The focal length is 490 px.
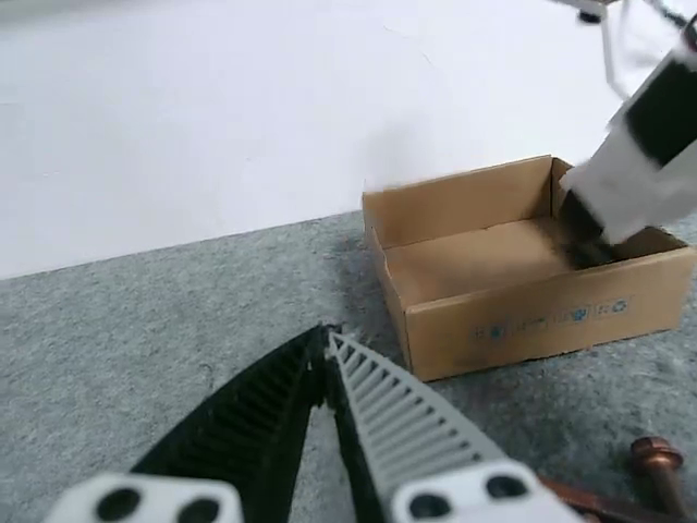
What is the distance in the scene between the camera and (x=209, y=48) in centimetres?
39.2

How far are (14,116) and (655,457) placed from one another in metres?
0.491

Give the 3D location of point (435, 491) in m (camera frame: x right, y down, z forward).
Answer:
(0.013, 0.035, 0.074)

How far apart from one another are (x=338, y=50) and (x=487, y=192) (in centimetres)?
16.6

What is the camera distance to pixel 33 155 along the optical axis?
419 millimetres

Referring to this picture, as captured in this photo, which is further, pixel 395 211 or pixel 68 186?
pixel 68 186

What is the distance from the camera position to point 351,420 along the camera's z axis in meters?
0.098

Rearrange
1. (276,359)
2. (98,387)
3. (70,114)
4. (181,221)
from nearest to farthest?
(276,359) < (98,387) < (70,114) < (181,221)

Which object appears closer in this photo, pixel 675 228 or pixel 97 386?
pixel 97 386

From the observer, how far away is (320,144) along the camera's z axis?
0.436m

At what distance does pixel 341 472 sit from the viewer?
0.776ft

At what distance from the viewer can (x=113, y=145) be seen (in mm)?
421

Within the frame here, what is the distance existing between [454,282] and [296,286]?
0.120 meters

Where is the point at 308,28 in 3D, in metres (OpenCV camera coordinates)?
(-0.032, -0.183, 0.392)

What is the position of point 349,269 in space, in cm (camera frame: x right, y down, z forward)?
(0.0, 0.7, 38.9)

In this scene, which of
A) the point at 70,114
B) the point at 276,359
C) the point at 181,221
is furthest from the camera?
the point at 181,221

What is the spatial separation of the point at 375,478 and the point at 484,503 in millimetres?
18

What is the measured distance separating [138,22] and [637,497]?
1.425 ft

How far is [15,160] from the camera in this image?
1.378ft

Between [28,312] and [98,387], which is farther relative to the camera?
[28,312]

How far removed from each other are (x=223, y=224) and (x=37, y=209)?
0.533 ft

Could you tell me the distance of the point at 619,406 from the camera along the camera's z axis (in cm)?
24.0

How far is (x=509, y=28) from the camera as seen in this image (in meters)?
0.404
